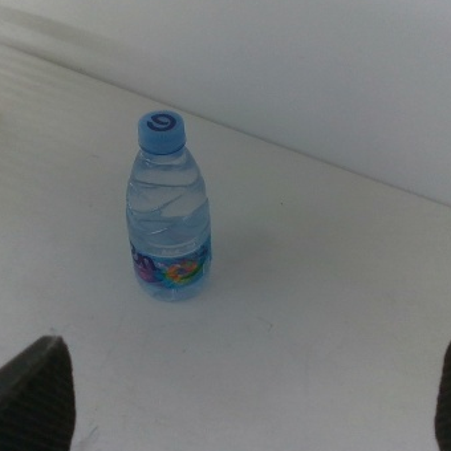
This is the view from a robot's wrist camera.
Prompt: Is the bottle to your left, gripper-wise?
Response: yes

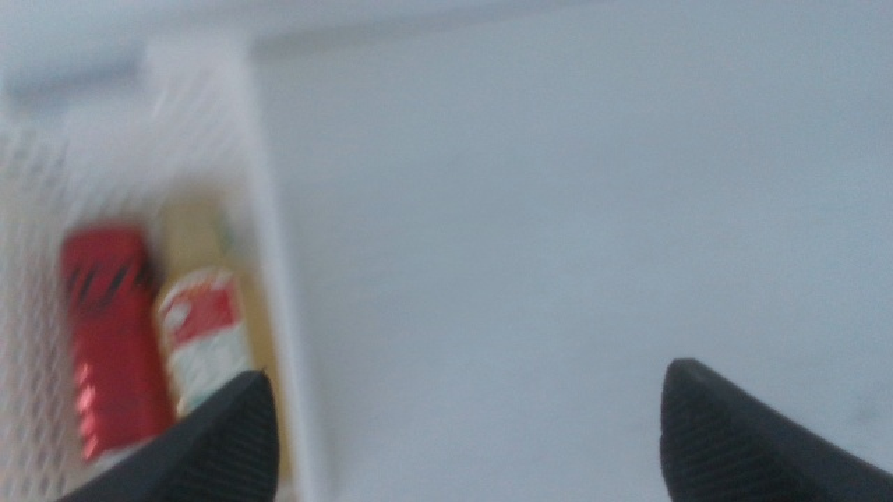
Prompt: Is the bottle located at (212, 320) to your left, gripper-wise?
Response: yes

